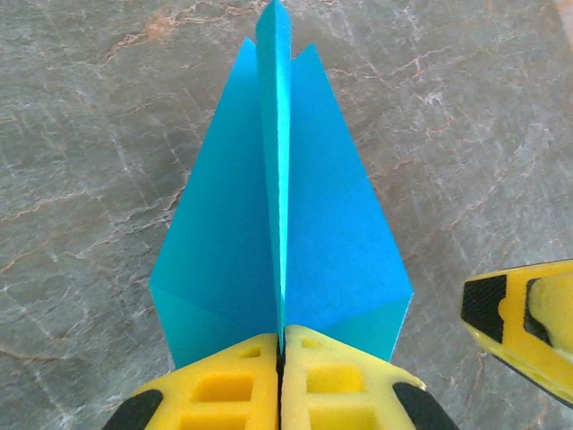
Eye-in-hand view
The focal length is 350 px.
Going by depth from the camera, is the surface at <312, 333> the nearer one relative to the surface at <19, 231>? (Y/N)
Y
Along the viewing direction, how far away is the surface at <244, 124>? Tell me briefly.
11.8 cm from the camera.
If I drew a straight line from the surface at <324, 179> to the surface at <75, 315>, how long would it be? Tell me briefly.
Roughly 10.0 cm.
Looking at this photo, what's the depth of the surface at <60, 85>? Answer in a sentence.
That's 13.8 cm.
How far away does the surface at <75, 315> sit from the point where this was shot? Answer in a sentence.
Its depth is about 12.5 cm.
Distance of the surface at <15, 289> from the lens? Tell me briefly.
Roughly 11.8 cm from the viewpoint.
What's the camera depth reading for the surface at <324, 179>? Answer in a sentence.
Its depth is about 11.2 cm.
